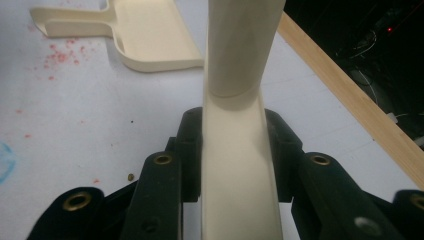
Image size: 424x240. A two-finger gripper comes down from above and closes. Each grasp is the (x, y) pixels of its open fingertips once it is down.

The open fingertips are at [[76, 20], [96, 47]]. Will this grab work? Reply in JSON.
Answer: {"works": false, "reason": "blocked"}

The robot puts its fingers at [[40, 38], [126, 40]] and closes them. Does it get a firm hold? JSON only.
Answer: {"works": true}

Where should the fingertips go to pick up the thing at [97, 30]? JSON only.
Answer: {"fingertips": [[101, 50], [136, 47]]}

